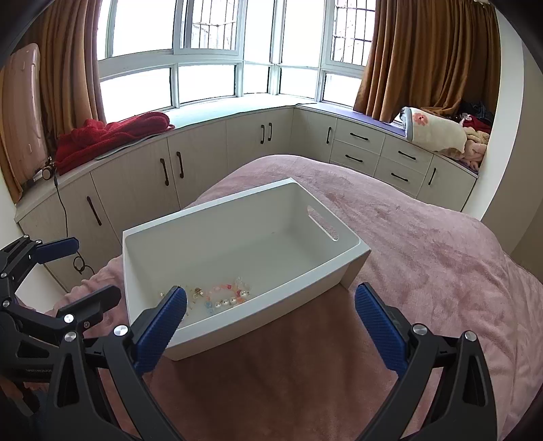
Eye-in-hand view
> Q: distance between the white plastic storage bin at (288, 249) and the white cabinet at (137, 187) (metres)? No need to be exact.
0.70
